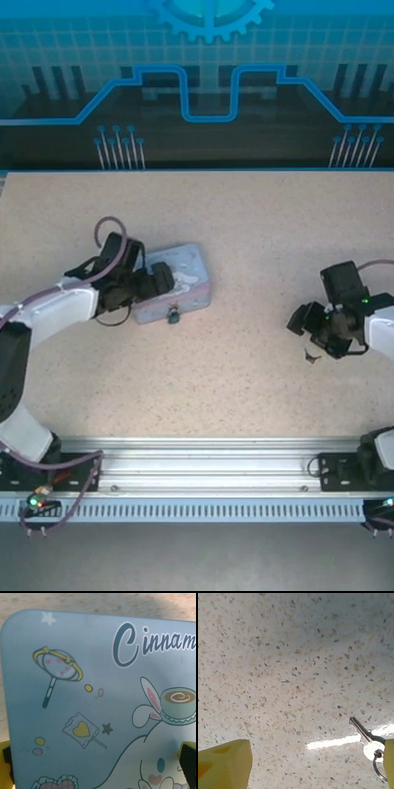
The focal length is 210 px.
The left/right gap between the gripper fingers and the key located at (363, 735) measures 1.1 in to the right.
The key located at (363, 735) is at a depth of 5.1 in.
